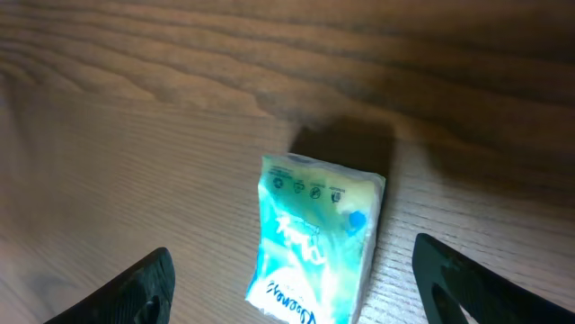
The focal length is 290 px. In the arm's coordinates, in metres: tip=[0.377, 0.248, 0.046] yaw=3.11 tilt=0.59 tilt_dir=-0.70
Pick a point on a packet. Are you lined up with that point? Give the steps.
Packet: at (320, 196)
Going straight down, the gripper lands at: (313, 244)
Gap right in the picture ≈ 0.002 m
Gap up in the picture ≈ 0.020 m
Picture right, in the arm's axes = (cos(yaw), sin(yaw)) = (cos(3.11), sin(3.11)) = (-1.000, 0.032)
Picture up, in the arm's axes = (-sin(yaw), cos(yaw)) = (-0.032, -1.000)
Move = gap right * picture right + gap up * picture up = 0.002 * (-1.000, 0.032) + 0.020 * (-0.032, -1.000) = (-0.003, -0.020) m
Target = tip + move = (0.377, 0.248) + (-0.003, -0.020) = (0.374, 0.228) m
Length of the move = sqrt((-0.003)^2 + (-0.020)^2) = 0.02022 m
Lined up (within 0.02 m)? 0.02022 >= 0.02, so no
